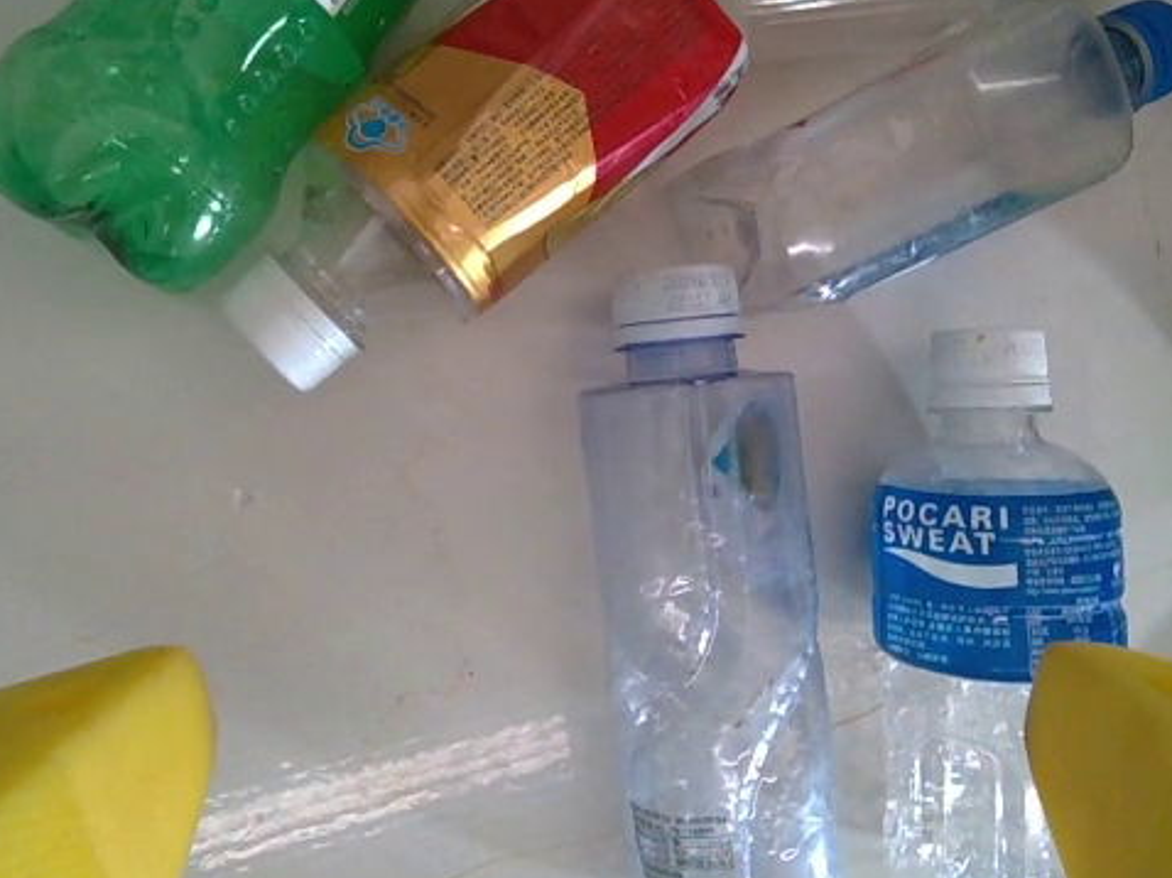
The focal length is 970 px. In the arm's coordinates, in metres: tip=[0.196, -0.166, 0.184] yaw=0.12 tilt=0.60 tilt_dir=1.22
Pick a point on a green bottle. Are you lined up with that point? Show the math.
Green bottle: at (209, 20)
Spot straight below the gripper: (428, 521)
Gap right in the image ≈ -0.049 m
Gap up in the image ≈ 0.108 m
Image right, in the arm's axes = (cos(yaw), sin(yaw)) = (cos(0.12), sin(0.12)) = (0.993, 0.120)
Image up, in the arm's axes = (-sin(yaw), cos(yaw)) = (-0.120, 0.993)
Move = gap right · image right + gap up · image up = -0.049 · (0.993, 0.120) + 0.108 · (-0.120, 0.993) = (-0.062, 0.101) m
New position = tip + move = (0.196, -0.166) + (-0.062, 0.101) = (0.134, -0.065) m
Length of the move = √((-0.062)² + 0.101²) = 0.119 m
Lined up (within 0.02 m)? 0.119 ≥ 0.02, so no
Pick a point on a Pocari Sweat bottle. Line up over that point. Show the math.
Pocari Sweat bottle: at (1004, 597)
Spot straight below the gripper: (428, 521)
Gap right in the image ≈ 0.133 m
Gap up in the image ≈ -0.018 m
Image right, in the arm's axes = (cos(yaw), sin(yaw)) = (cos(0.12), sin(0.12)) = (0.993, 0.120)
Image up, in the arm's axes = (-sin(yaw), cos(yaw)) = (-0.120, 0.993)
Move = gap right · image right + gap up · image up = 0.133 · (0.993, 0.120) + (-0.018) · (-0.120, 0.993) = (0.134, -0.002) m
New position = tip + move = (0.196, -0.166) + (0.134, -0.002) = (0.330, -0.168) m
Length of the move = √(0.134² + (-0.002)²) = 0.134 m
Lined up before the move (within 0.02 m)? 0.134 ≥ 0.02, so no
